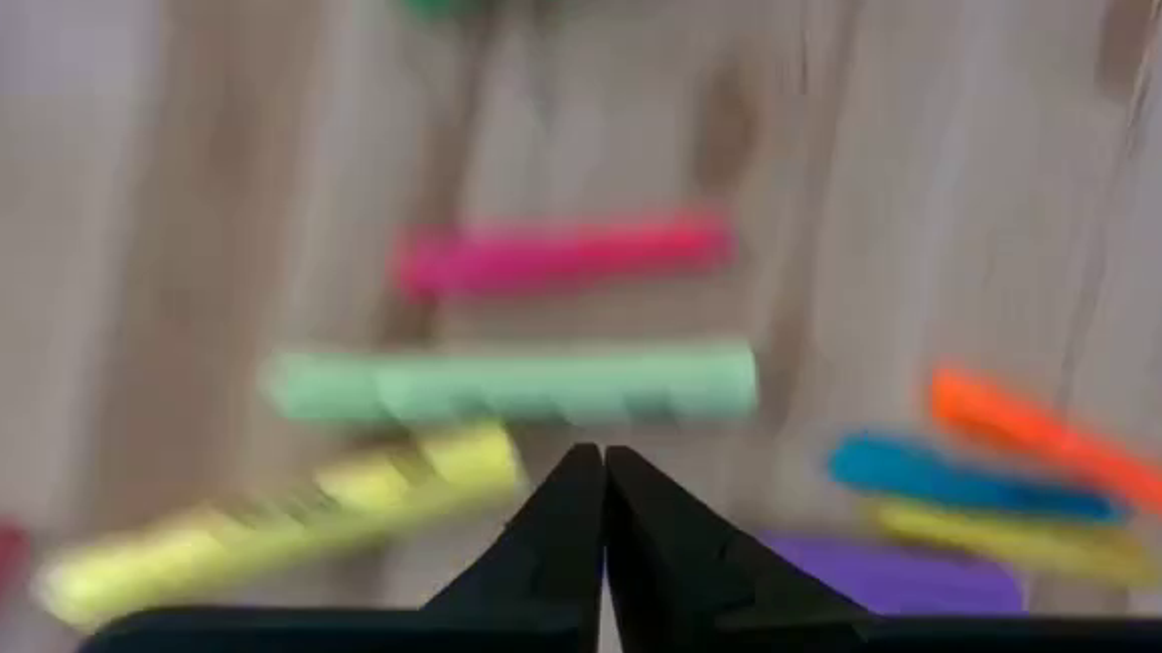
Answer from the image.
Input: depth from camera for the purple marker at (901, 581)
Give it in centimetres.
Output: The purple marker at (901, 581) sits about 16 centimetres away.
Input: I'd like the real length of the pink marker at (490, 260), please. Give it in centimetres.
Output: It measures roughly 9 centimetres.
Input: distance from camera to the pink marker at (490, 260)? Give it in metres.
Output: Roughly 0.16 metres.
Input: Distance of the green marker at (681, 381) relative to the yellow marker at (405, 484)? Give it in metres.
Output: Around 0.07 metres, point to point.
